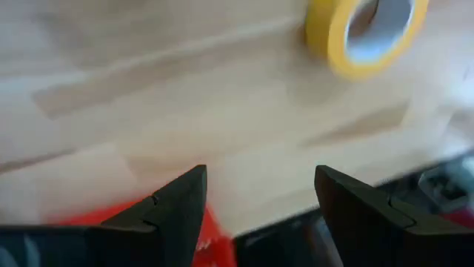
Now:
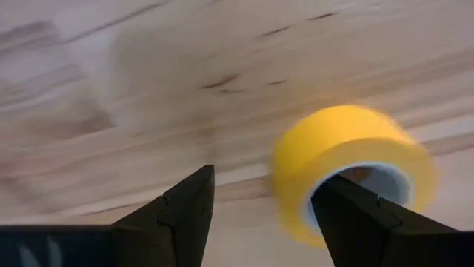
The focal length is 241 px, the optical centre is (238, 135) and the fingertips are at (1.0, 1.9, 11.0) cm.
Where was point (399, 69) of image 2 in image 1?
out of view
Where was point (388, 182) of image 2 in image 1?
[400, 0]
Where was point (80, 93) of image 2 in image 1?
out of view
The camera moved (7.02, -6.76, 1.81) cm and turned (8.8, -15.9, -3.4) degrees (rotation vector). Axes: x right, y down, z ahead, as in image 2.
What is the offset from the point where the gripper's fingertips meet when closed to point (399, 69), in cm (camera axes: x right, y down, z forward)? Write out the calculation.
Match in image 1: out of view, so can't triangulate
Depth ≈ 9.0 cm
Right of the camera = (x − centre x) × depth / focal length = (399 − 238) × 9.0 / 241 = 6.0 cm
Down from the camera = (y − centre y) × depth / focal length = (69 − 135) × 9.0 / 241 = -2.5 cm
From the fingertips = (right, down, depth) − fingertips = (6.0, -2.5, 9.0) − (1.0, 1.9, 11.0) = (5.0, -4.4, -2.0) cm
If I closed now, would that point be between the fingertips? no
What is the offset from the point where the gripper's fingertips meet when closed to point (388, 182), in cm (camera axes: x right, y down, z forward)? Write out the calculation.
Match in image 1: (400, 0)
Lens distortion: small
Corrected for the turn = (400, 0) rotated by (-8.8, 15.9, 3.4) degrees = (512, 30)
Shift in y = 30 − 182 = -152 px
Pixels from centre = 30 − 135 = -105 px
Depth = (focal length × move down − pixels from centre × move ahead) / shift = (241 × (-6.76) − (-105) × 1.81) / (-152) = (-1629.16 − (-190.05)) / (-152) = -1439.11 / (-152) = 9.5 cm
Right of the camera = (x − centre x) × depth / focal length = (388 − 238) × 9.5 / 241 = 5.9 cm
Down from the camera = (y − centre y) × depth / focal length = (182 − 135) × 9.5 / 241 = 1.9 cm
From the fingertips = (right, down, depth) − fingertips = (5.9, 1.9, 9.5) − (1.0, 1.9, 11.0) = (4.9, 0.0, -1.5) cm
If I closed now, would that point be between the fingertips? maybe
